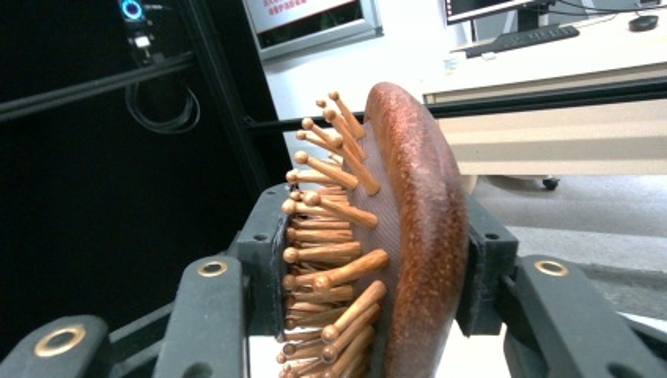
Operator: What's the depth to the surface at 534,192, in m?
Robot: 1.678 m or so.
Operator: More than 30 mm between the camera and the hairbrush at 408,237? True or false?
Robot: true
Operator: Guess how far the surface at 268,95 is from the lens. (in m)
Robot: 1.333 m or so.
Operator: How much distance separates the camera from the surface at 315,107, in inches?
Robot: About 59.8 in from the camera.
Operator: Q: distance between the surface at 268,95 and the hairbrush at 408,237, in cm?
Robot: I'd say 134.6 cm.
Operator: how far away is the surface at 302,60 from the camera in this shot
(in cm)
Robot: Roughly 144.2 cm from the viewpoint.
